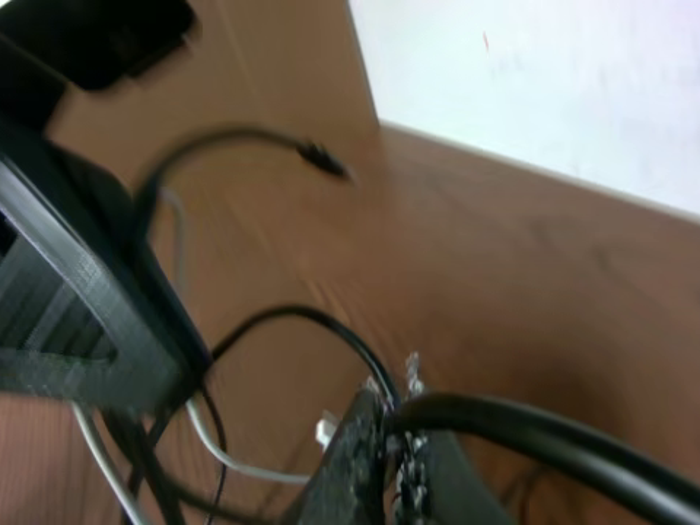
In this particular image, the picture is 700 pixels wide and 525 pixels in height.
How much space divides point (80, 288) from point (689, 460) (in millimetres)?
341

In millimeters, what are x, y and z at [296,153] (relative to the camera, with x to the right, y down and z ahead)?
(-101, -209, 919)

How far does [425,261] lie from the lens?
0.528 m

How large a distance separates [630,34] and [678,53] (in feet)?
0.169

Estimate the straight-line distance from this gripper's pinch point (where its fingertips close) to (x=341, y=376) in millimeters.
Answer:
335

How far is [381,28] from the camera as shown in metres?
0.806

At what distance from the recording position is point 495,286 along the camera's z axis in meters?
0.462

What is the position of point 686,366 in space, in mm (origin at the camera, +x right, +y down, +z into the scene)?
(248, 77, 329)

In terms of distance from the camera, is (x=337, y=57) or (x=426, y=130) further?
(x=337, y=57)

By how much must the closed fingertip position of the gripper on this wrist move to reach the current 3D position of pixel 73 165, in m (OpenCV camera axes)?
(-0.085, -0.062, 0.044)

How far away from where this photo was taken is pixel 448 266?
1.675 ft

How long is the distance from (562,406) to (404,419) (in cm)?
30.7

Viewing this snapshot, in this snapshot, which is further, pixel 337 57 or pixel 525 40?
pixel 337 57

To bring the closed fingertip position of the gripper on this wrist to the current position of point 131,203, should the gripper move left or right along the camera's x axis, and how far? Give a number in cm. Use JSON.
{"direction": "left", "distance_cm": 7.3}

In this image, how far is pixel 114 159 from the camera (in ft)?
2.565

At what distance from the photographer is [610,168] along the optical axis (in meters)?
0.521

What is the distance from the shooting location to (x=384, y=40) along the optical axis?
0.813 meters

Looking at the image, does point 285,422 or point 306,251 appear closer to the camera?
point 285,422

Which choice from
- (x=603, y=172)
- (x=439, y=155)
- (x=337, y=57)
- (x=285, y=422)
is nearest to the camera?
(x=285, y=422)

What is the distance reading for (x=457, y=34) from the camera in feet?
2.128

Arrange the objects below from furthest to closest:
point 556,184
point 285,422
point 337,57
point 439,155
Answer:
point 337,57 → point 439,155 → point 556,184 → point 285,422

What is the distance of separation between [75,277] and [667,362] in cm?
38.2

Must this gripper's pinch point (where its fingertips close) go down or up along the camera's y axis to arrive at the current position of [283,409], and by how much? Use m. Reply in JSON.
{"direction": "down", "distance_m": 0.091}

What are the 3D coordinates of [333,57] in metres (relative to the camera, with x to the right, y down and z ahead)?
(-0.030, -0.380, 0.878)

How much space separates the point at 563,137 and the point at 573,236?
0.486 feet

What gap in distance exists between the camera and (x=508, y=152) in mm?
664
